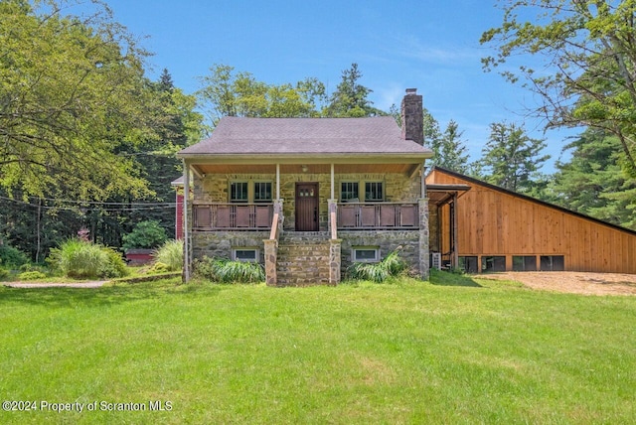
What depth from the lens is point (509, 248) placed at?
1631 cm

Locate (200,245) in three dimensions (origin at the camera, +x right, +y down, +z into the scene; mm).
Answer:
(-3638, 1029, 12258)

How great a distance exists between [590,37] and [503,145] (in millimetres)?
19960

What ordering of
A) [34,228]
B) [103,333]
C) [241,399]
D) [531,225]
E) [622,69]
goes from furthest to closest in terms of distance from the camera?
[34,228]
[531,225]
[622,69]
[103,333]
[241,399]

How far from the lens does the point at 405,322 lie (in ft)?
20.9

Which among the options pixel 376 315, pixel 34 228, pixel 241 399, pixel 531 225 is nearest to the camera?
pixel 241 399

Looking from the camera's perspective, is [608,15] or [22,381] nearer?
[22,381]

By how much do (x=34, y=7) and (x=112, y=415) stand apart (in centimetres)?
1248

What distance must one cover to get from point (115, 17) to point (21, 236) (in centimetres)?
1771

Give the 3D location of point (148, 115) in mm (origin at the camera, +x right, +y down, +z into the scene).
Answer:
(-5412, -3095, 12672)

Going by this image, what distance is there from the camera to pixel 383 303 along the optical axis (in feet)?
26.3

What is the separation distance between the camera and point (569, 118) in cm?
1326

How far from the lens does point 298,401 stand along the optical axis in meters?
3.47

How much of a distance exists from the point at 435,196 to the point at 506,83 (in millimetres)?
4940

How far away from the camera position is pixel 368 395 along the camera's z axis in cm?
362

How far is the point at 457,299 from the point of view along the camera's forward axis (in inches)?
337

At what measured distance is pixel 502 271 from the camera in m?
16.2

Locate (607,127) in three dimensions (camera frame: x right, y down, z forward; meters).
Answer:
(9.53, -2.80, 13.05)

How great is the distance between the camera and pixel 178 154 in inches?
473

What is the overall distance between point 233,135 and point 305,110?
49.6 ft

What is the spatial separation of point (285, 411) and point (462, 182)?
49.8 feet

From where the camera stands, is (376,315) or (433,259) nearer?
(376,315)

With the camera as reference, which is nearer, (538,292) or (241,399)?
(241,399)
